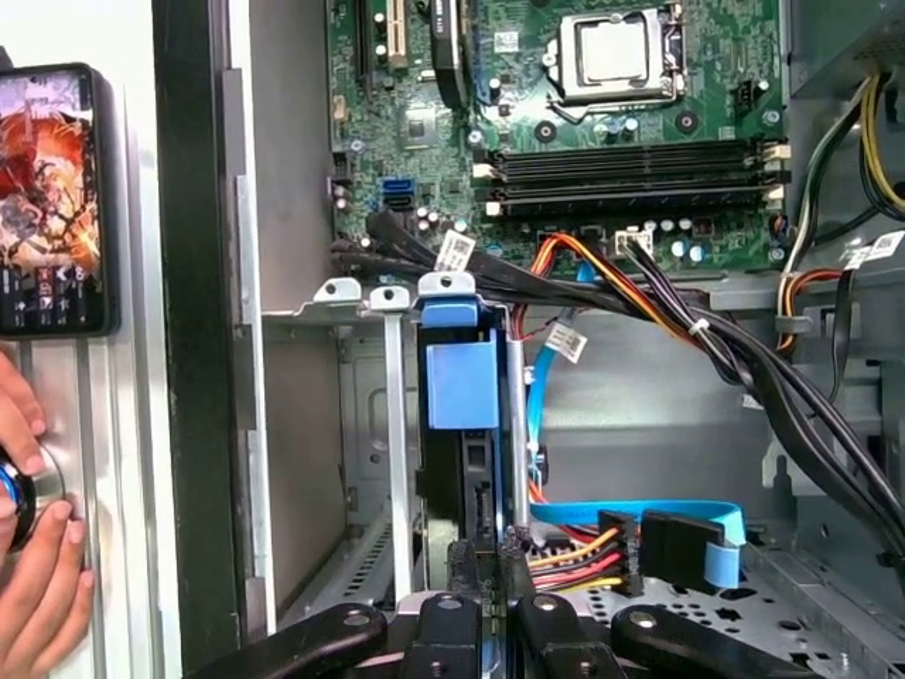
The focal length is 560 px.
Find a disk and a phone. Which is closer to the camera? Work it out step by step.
Disk: at (465, 426), depth ≈ 17.2 cm
Phone: at (50, 198), depth ≈ 34.2 cm
Comparison: 17.2 < 34.2
Answer: disk
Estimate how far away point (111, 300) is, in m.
0.344
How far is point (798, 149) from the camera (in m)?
0.301
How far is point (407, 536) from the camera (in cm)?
17.8
